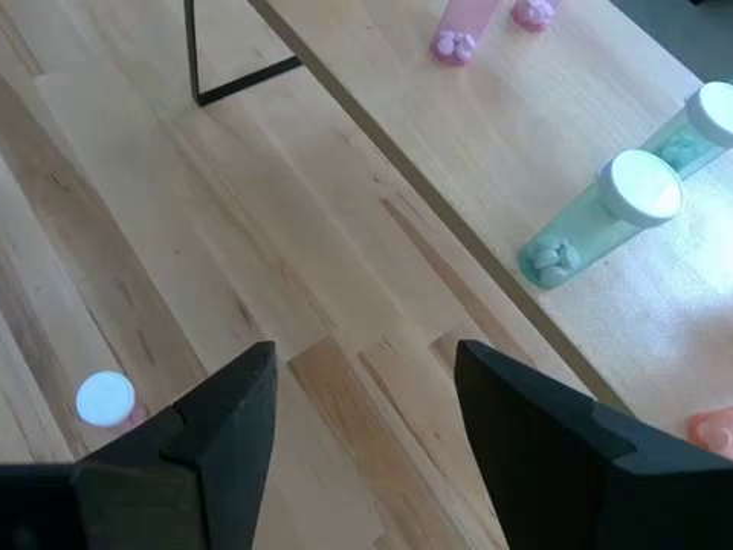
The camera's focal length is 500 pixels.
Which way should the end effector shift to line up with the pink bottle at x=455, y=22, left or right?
Right.
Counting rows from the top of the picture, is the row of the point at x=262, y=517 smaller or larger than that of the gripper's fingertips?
Larger.
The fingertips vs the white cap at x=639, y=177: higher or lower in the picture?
Lower.
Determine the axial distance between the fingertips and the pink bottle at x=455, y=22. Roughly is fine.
20cm.
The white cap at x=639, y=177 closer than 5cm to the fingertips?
No.
